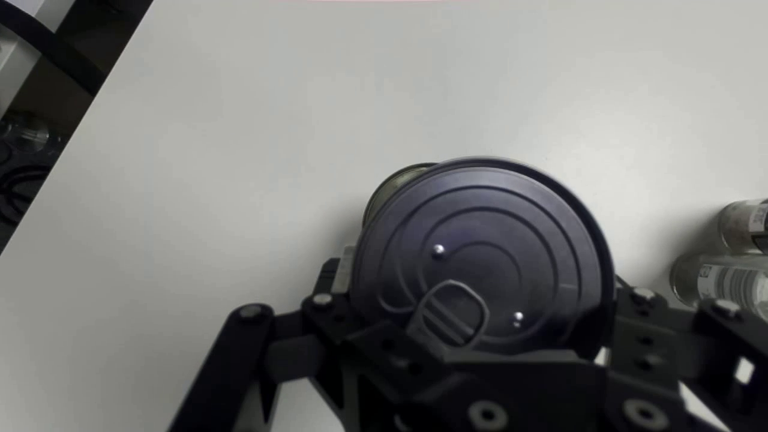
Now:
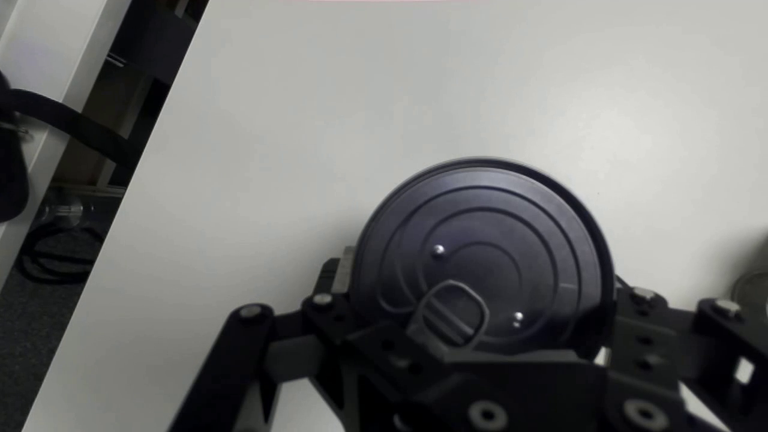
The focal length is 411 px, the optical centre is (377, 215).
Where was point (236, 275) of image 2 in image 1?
[182, 205]
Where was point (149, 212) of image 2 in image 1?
[105, 135]
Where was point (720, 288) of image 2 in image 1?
[660, 266]
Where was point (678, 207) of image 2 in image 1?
[626, 180]
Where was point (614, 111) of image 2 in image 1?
[572, 80]
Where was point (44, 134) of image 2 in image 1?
[12, 47]
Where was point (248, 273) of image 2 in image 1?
[194, 205]
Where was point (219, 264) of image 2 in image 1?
[167, 194]
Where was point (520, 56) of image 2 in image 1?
[485, 17]
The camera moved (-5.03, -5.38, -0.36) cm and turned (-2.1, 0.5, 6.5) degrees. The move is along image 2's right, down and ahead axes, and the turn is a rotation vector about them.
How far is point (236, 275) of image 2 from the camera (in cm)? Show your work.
Same point in image 1: (182, 205)
Lens distortion: small
Without the rotation = (182, 205) rotated by (2.1, -0.5, -6.5) degrees = (177, 212)
Shift in y = 212 - 275 = -63 px
Pixels from centre = 212 - 215 = -3 px
Depth = (focal length · move down - pixels from centre · move ahead) / shift = (411 · (-5.38) - (-3) · (-0.36)) / (-63) = (-2211.18 - 1.08) / (-63) = -2212.26 / (-63) = 35.1 cm
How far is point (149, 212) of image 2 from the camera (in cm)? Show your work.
Same point in image 1: (105, 135)
Lens distortion: small
Without the rotation = (105, 135) rotated by (2.1, -0.5, -6.5) degrees = (90, 151)
Shift in y = 151 - 212 = -61 px
Pixels from centre = 151 - 215 = -64 px
Depth = (focal length · move down - pixels from centre · move ahead) / shift = (411 · (-5.38) - (-64) · (-0.36)) / (-61) = (-2211.18 - 23.04) / (-61) = -2234.22 / (-61) = 36.6 cm
